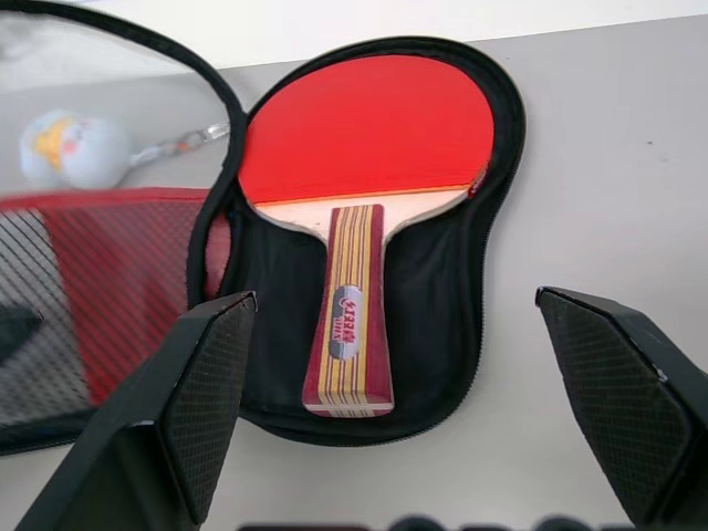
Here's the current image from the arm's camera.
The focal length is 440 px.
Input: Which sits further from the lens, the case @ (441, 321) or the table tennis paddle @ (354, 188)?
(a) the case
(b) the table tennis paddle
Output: b
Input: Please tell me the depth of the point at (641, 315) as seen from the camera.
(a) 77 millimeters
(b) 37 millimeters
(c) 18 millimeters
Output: a
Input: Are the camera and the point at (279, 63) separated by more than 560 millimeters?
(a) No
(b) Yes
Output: a
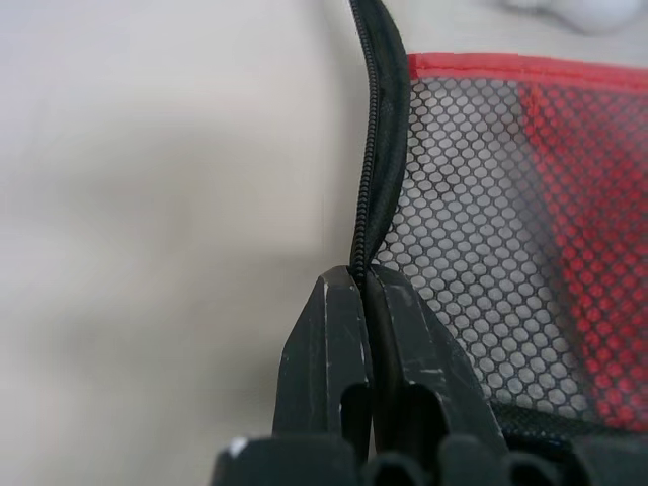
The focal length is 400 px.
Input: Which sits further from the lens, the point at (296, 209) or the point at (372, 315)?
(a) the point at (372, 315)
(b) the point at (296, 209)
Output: b
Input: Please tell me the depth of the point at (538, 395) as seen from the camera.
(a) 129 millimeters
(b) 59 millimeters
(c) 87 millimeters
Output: c
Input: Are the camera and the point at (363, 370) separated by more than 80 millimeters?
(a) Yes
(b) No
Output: b
